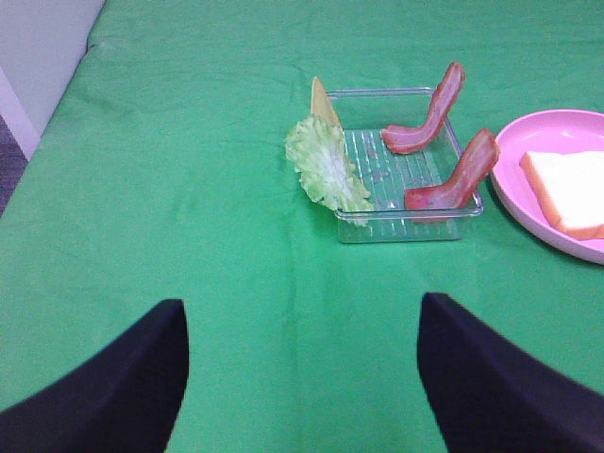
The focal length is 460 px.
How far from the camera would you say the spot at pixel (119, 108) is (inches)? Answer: The camera is 23.5 inches from the spot at pixel (119, 108).
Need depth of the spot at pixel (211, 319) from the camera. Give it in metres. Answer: 0.396 metres, roughly.
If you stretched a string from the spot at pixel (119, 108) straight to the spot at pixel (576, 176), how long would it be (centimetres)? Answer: 53.1 centimetres
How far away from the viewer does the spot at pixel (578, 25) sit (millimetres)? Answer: The spot at pixel (578, 25) sits about 742 millimetres away.
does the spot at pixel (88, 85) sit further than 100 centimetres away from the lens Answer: No.
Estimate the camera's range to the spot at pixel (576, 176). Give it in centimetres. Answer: It's about 47.4 centimetres away.
